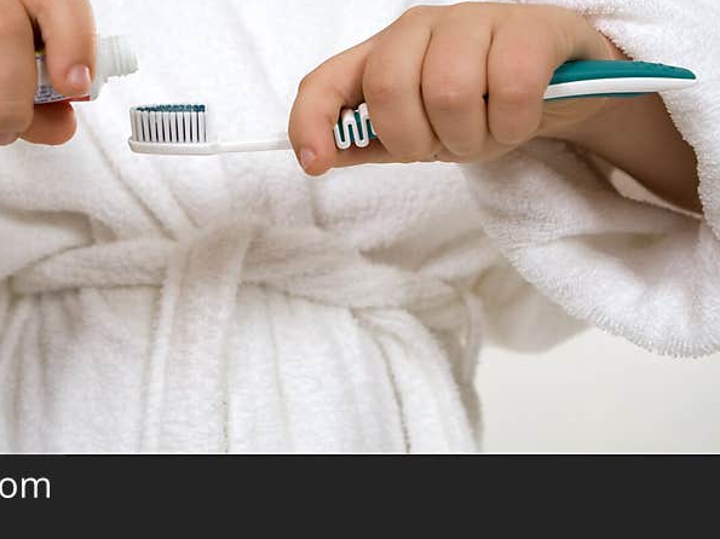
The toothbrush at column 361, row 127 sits 47 cm from the camera.
